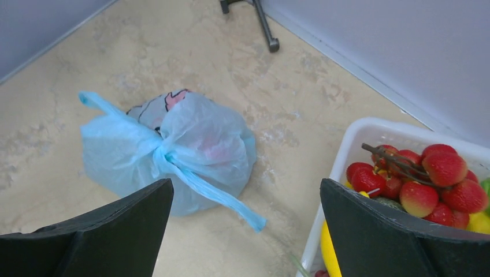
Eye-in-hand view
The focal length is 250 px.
- how much to nudge the hand left or right for the red fruit near (465, 197)
Use millimetres. Leave out the unit. Use signs: + is right.
= 240
- The plastic bag near (191, 146) sideways from the fingers: how far in millimetres? Leave out the unit. Count right as positive.
= -78
- Am I to the right of the basket near (373, 131), meaning I should slide left?
= no
